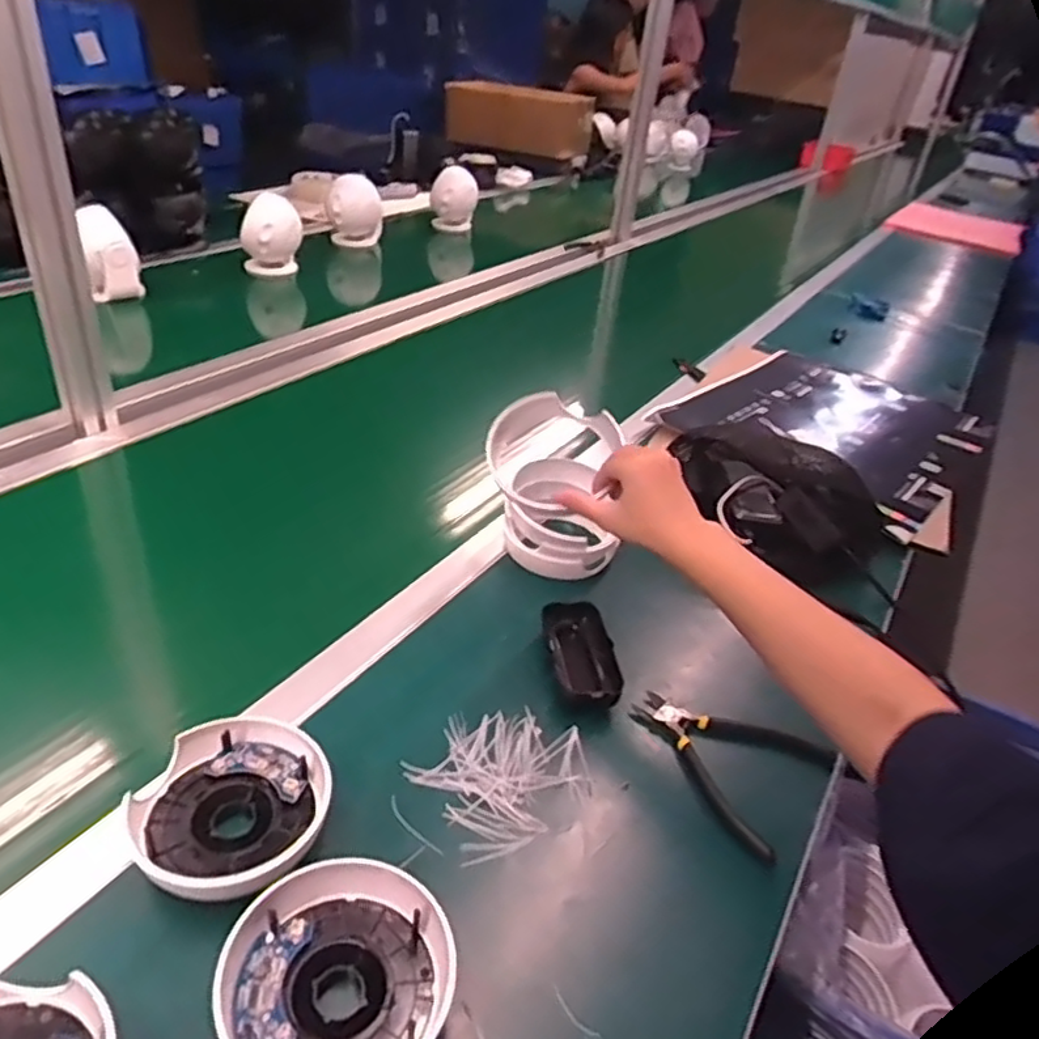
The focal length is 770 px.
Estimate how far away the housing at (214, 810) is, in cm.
47.7
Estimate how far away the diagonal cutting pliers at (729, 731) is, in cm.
58.9
